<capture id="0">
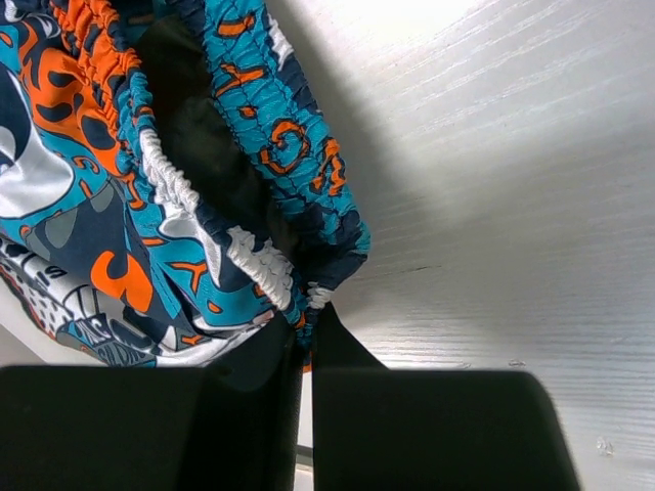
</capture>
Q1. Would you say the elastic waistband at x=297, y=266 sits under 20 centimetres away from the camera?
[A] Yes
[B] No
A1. [A]

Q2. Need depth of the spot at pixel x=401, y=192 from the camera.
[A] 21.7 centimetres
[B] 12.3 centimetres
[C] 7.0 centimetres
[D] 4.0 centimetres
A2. [B]

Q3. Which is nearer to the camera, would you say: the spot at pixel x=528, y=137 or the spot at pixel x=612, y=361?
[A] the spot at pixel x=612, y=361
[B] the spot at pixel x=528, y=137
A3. [B]

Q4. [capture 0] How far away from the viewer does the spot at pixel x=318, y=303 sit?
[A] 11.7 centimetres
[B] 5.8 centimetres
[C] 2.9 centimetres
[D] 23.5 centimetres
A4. [A]

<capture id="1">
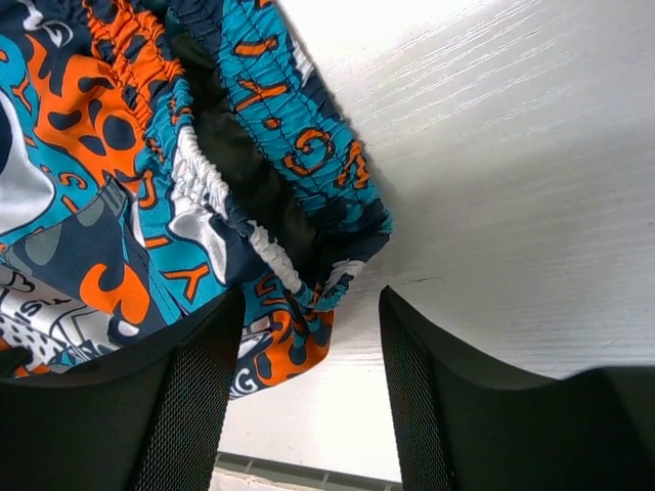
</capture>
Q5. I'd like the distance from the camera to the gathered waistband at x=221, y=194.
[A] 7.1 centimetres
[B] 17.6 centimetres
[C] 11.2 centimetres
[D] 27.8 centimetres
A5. [C]

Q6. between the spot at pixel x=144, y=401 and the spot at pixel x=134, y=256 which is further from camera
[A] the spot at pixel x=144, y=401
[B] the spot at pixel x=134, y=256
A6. [B]

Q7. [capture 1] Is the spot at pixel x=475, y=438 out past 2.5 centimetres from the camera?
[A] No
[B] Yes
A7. [B]

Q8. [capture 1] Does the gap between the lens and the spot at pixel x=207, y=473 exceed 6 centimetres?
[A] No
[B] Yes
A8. [B]

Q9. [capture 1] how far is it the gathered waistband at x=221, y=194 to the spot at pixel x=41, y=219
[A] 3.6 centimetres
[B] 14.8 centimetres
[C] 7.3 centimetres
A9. [B]

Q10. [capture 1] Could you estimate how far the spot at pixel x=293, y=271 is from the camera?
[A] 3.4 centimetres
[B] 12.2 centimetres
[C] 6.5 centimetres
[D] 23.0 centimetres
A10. [B]

